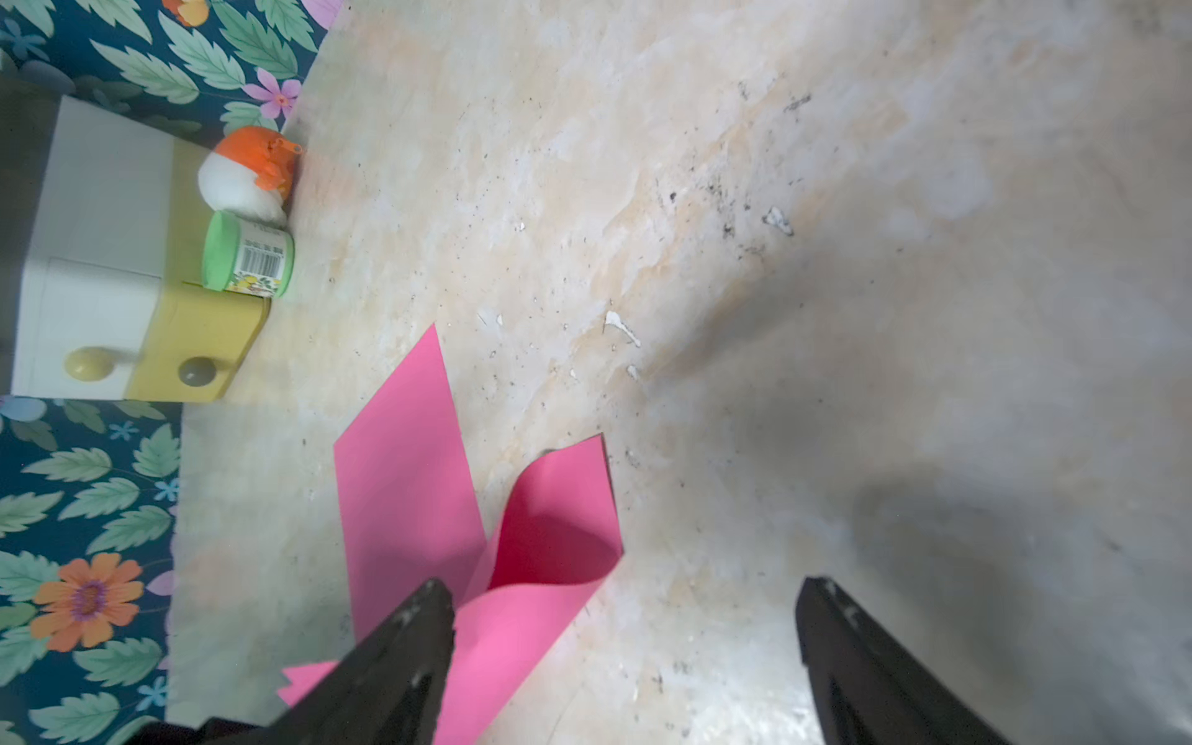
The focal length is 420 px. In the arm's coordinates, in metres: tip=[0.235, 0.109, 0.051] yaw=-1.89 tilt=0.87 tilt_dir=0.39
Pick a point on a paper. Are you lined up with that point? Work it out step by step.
Paper: at (411, 536)
Going straight down, the gripper lands at: (705, 556)
Gap right in the picture: about -0.177 m
Gap up in the picture: about -0.019 m, after correcting for the viewing angle (in raw pixels, the point is above the landing spot)
Picture right, in the arm's axes = (cos(yaw), sin(yaw)) = (cos(-1.89), sin(-1.89)) = (-0.314, -0.949)
Picture up, in the arm's axes = (-sin(yaw), cos(yaw)) = (0.949, -0.314)
Move = gap right * picture right + gap up * picture up = -0.177 * (-0.314, -0.949) + (-0.019) * (0.949, -0.314) = (0.038, 0.174) m
Goal = tip + move = (0.235, 0.109) + (0.038, 0.174) = (0.273, 0.283) m
Distance to move = sqrt(0.038^2 + 0.174^2) = 0.178 m
Lined up (within 0.02 m)? 0.178 >= 0.02, so no
